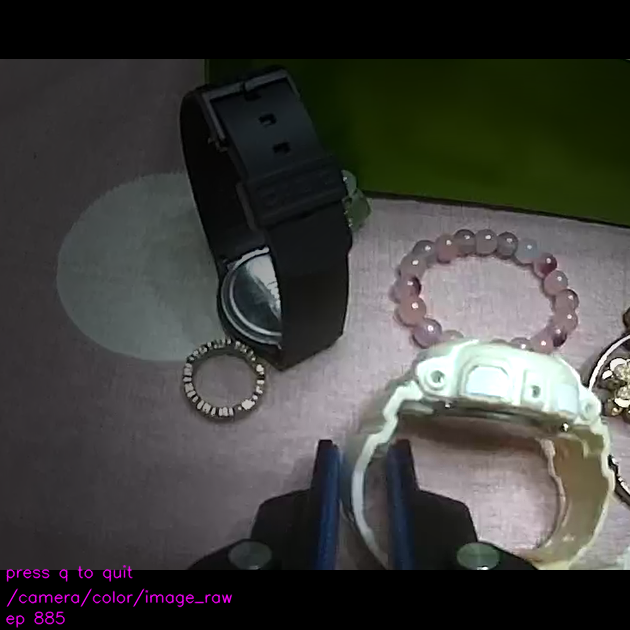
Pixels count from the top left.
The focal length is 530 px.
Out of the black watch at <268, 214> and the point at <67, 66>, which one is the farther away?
The point at <67, 66>
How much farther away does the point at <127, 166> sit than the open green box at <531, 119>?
Around 1.3 inches
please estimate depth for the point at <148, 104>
Around 7.4 inches
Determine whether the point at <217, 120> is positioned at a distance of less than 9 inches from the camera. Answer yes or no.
Yes
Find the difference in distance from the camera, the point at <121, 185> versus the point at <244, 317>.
Around 1.0 inches
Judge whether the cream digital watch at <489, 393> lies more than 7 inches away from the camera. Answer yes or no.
No
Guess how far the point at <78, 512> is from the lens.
Around 4.6 inches
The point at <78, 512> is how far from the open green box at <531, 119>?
Around 6.5 inches
